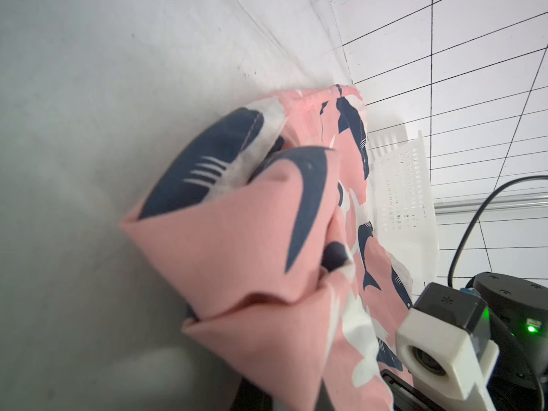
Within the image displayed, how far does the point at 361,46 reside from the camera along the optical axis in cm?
39.4

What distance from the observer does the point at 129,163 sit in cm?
6.4

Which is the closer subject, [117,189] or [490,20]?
[117,189]

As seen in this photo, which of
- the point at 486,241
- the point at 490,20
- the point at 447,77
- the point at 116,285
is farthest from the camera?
the point at 486,241

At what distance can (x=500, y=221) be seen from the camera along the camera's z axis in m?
0.687

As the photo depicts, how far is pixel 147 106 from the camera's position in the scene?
0.071 metres

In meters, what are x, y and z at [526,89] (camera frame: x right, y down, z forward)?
(0.468, -0.202, 0.431)

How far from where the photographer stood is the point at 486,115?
0.488m

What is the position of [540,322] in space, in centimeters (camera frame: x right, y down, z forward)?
(18.9, 7.8, 16.5)

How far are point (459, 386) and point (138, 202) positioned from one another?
7.54 inches

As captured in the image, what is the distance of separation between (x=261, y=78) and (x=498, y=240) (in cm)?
86.6

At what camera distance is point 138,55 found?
7.0 centimetres

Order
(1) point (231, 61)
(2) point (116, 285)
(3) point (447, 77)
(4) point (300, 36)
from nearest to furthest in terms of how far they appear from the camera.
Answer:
(2) point (116, 285) < (1) point (231, 61) < (4) point (300, 36) < (3) point (447, 77)

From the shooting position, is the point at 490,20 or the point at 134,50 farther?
the point at 490,20

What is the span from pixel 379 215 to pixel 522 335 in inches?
13.83

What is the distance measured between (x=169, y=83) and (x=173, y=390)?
0.095 m

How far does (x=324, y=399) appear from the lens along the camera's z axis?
67mm

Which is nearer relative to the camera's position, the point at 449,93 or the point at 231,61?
the point at 231,61

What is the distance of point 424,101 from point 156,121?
563 mm

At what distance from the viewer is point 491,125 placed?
1.659 ft

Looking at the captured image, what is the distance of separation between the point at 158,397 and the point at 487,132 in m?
0.718

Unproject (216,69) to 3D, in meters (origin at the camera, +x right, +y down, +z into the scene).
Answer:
(-0.025, -0.056, 0.100)

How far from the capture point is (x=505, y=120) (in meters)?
0.490
